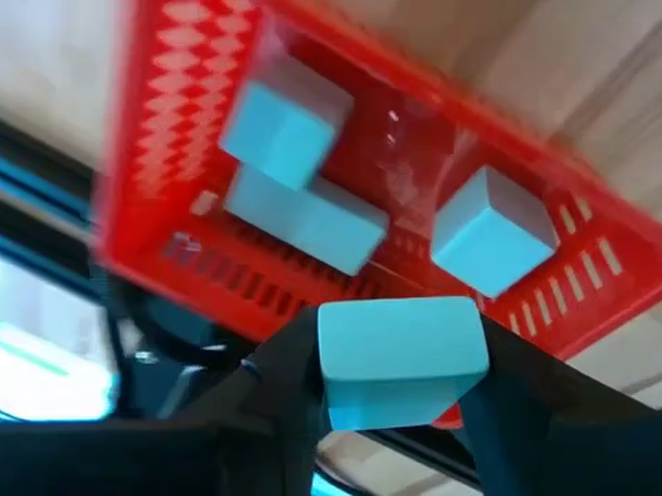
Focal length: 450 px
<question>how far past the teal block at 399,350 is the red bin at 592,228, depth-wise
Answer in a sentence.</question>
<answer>The red bin at 592,228 sits deeper in the scene than the teal block at 399,350, by 6.1 cm.</answer>
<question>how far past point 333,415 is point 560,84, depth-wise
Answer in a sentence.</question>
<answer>Point 560,84 sits deeper in the scene than point 333,415, by 4.8 cm.</answer>
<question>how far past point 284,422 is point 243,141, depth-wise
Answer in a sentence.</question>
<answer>Point 243,141 sits deeper in the scene than point 284,422, by 8.7 cm.</answer>
